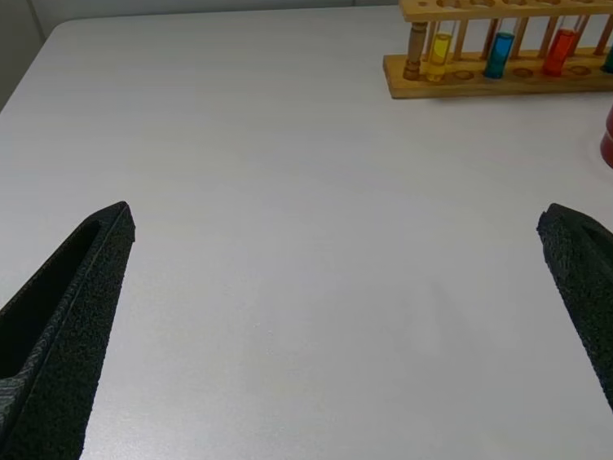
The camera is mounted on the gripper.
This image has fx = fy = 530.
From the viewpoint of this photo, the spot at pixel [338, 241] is 0.389 metres away.
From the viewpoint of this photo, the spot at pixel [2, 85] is 0.734 metres away.
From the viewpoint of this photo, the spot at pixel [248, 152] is 0.462 metres away.
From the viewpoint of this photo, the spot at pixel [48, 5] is 0.656 metres away.
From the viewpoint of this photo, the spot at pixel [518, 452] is 0.284 metres away.
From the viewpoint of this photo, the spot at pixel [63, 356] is 0.085 metres away.
